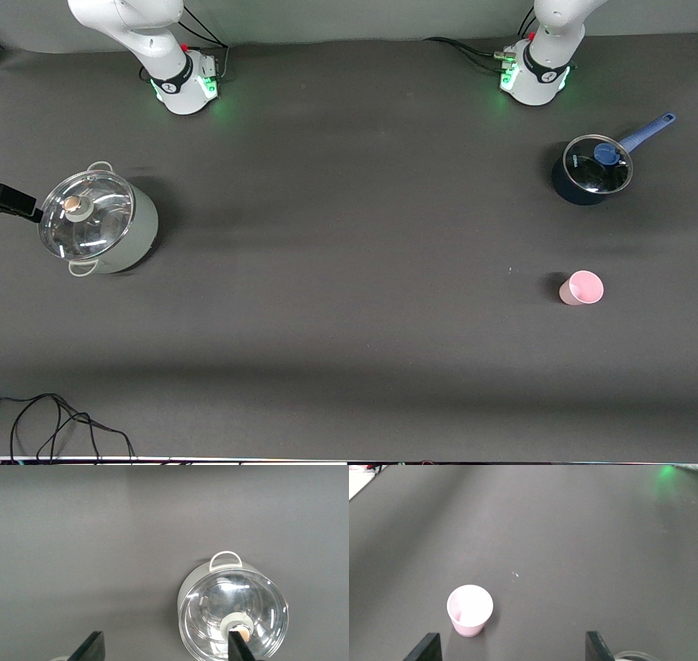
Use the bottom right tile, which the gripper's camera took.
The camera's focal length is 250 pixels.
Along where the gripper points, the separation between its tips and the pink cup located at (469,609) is 31 centimeters.
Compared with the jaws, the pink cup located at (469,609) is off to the left.
